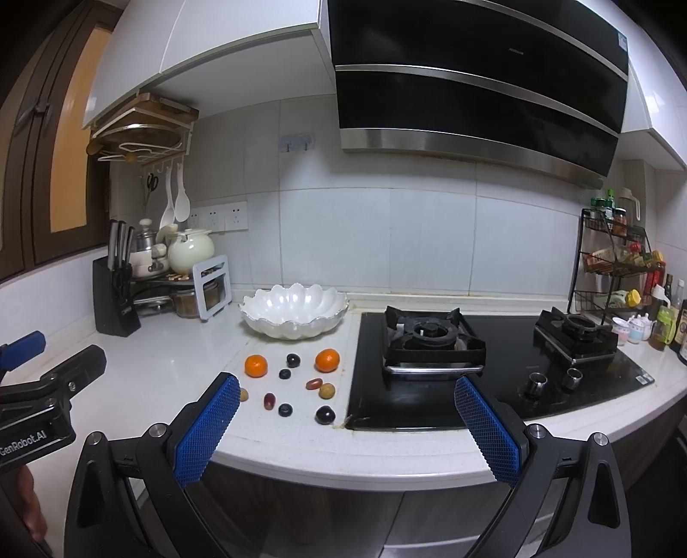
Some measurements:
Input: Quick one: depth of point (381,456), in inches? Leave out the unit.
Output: 11.7
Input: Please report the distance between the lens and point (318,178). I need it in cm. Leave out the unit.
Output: 71.6
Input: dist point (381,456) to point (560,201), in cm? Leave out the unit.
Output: 92.1
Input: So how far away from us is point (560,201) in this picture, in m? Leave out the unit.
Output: 0.636
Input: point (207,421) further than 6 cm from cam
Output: yes
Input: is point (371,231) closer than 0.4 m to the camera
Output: no
